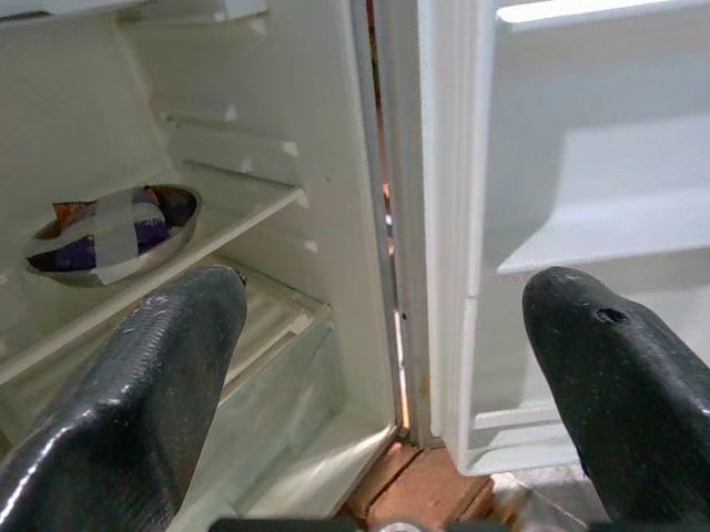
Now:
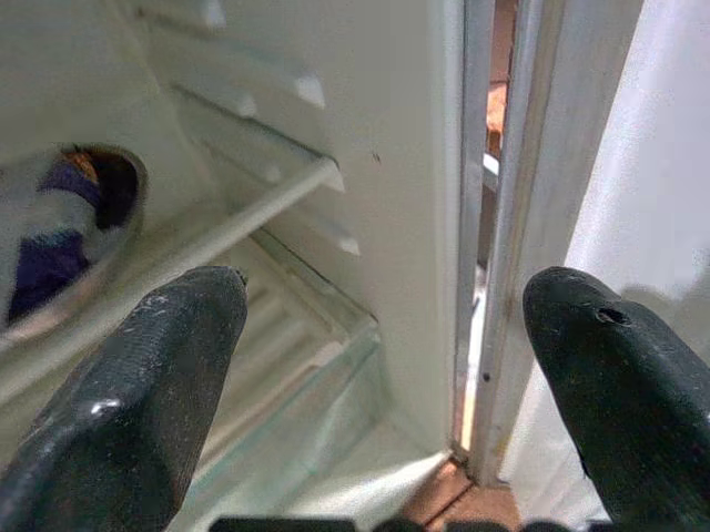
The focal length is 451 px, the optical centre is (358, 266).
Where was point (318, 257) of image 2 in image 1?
[287, 267]
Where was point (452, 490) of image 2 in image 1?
[400, 461]
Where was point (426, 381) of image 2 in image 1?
[368, 350]
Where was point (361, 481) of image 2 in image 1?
[327, 455]
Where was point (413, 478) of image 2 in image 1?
[367, 448]
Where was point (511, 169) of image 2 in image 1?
[391, 168]
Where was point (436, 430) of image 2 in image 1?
[380, 404]
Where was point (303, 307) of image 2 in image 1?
[279, 300]
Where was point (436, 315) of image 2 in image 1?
[368, 280]
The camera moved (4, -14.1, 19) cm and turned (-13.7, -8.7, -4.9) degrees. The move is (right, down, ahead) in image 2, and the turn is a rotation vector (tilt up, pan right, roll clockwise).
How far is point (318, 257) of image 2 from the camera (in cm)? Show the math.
Match in image 1: (287, 267)
Lens distortion: small
Without the rotation = (287, 267) rotated by (13.7, 8.7, 4.9) degrees = (360, 154)
Parallax in y = 154 - 257 = -103 px
Pixels from centre = 154 - 266 = -112 px
Depth = (focal length × move down - pixels from centre × move ahead) / parallax = (451 × (-14.1) - (-112) × 19) / (-103) = (-6359.1 - (-2128)) / (-103) = -4231.1 / (-103) = 41.1 cm
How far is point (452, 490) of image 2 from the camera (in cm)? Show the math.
Match in image 1: (400, 461)
Lens distortion: small
Without the rotation = (400, 461) rotated by (13.7, 8.7, 4.9) degrees = (454, 351)
Parallax in y = 351 - 490 = -139 px
Pixels from centre = 351 - 266 = 85 px
Depth = (focal length × move down - pixels from centre × move ahead) / parallax = (451 × (-14.1) - 85 × 19) / (-139) = (-6359.1 - 1615) / (-139) = -7974.1 / (-139) = 57.4 cm
